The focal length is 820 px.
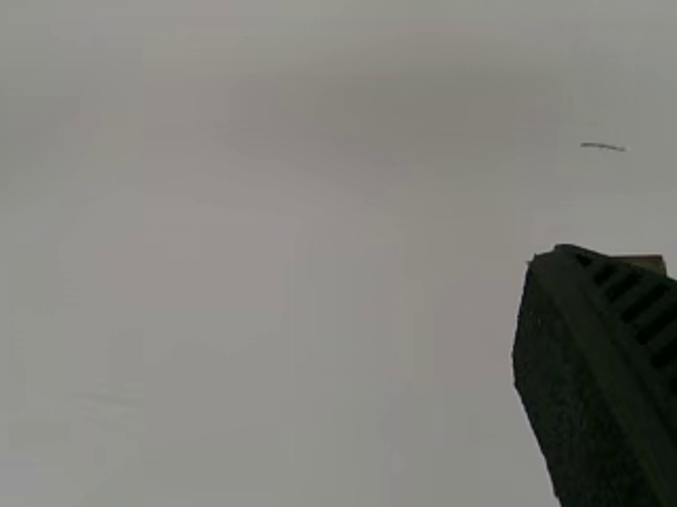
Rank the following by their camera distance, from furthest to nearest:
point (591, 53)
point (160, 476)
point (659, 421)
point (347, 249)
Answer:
point (591, 53) → point (347, 249) → point (160, 476) → point (659, 421)

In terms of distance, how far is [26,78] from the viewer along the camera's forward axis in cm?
35.5

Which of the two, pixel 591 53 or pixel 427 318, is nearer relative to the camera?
pixel 427 318

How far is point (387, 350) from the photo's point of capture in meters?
0.36

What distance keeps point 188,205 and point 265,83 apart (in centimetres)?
7.0

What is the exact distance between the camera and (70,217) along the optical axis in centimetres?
34.5

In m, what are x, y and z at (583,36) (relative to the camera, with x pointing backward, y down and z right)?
(-0.425, -0.112, 0.126)

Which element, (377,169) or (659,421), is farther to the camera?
(377,169)

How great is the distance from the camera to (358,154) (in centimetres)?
38.2

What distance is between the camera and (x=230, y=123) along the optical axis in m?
0.37

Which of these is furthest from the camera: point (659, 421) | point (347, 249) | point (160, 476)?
point (347, 249)

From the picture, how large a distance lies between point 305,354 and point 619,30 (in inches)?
9.41

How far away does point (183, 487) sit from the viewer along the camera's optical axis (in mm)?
331

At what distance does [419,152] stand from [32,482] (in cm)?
22.1

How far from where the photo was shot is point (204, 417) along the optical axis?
33.9cm

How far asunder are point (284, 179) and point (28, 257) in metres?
0.12

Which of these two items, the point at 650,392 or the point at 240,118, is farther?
the point at 240,118

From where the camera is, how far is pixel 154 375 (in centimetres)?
33.8

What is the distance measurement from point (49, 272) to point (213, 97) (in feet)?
0.35

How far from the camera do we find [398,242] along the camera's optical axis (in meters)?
0.38

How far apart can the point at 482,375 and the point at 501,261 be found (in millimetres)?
53

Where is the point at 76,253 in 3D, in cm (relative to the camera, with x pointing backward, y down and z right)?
(-34.3, 0.0, -11.1)

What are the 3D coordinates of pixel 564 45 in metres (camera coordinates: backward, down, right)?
(-0.421, -0.107, 0.115)
